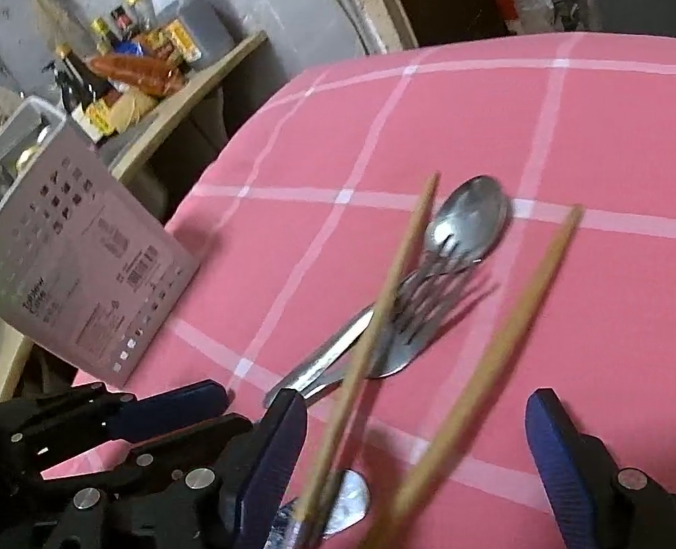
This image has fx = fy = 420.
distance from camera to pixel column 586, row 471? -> 6.4 centimeters.
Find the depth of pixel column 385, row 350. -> 15.5 centimeters.
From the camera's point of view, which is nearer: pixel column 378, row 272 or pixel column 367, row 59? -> Pixel column 378, row 272.
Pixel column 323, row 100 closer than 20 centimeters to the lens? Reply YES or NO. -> NO.
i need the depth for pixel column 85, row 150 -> 19.4 centimeters.
